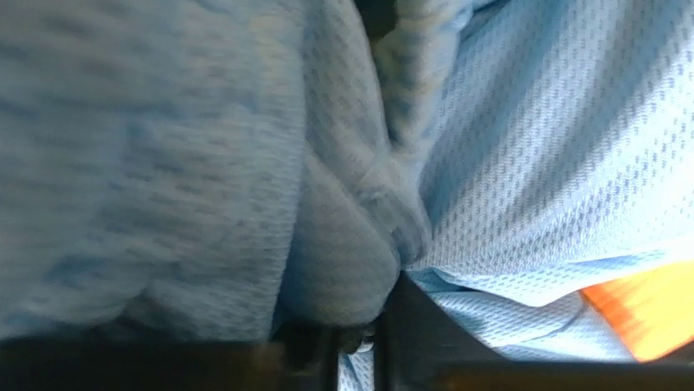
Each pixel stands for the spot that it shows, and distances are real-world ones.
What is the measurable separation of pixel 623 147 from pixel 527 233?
2.4 cm

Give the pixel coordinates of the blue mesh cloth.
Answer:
[620, 99]

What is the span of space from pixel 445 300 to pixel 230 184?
79 mm

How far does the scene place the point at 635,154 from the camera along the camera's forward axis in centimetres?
9.2

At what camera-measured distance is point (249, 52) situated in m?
0.07

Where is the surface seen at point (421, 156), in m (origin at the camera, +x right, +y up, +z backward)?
(0.014, 0.008, -0.103)

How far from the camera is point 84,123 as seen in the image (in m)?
0.07

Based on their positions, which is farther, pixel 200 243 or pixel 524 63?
pixel 524 63

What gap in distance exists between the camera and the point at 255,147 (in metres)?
0.07

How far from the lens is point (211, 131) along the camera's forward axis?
72 millimetres

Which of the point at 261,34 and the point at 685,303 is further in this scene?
the point at 685,303

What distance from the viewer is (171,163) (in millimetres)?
70

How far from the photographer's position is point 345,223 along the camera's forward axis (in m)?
0.09

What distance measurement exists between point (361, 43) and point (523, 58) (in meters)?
0.03

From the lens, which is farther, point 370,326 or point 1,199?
point 370,326

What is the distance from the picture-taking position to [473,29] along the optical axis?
0.10 meters

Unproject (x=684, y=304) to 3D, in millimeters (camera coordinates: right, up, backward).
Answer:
(106, -34, -163)

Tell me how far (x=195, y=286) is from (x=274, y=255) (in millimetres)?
12
